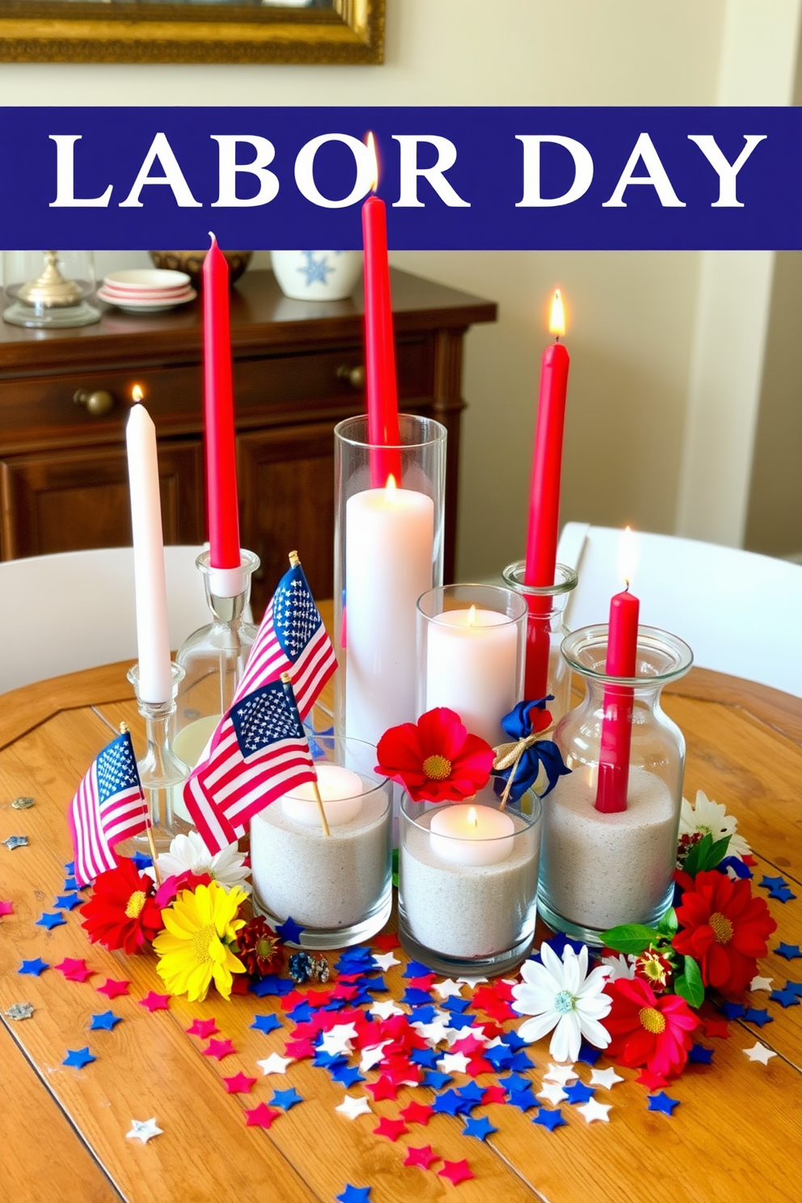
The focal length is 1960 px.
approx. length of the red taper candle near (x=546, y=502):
0.9 feet
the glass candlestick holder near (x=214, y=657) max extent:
0.5 feet
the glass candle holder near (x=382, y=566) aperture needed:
0.2 feet
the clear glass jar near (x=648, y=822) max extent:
0.7 feet
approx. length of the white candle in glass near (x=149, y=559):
0.7 feet
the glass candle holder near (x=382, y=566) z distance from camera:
4.3 feet
